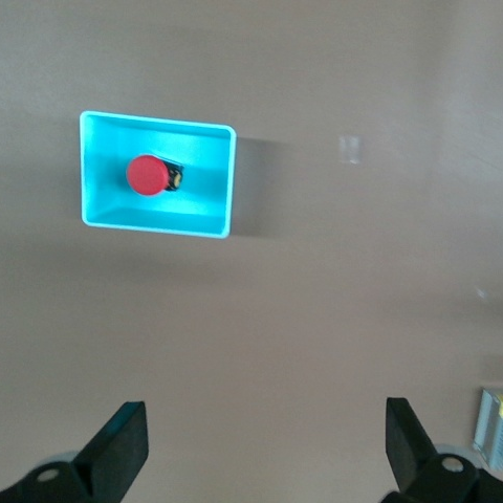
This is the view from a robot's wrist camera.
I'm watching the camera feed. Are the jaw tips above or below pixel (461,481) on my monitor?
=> above
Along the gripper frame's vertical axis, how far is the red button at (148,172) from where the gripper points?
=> 0.122 m up
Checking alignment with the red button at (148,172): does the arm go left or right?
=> left
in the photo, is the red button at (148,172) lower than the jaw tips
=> no
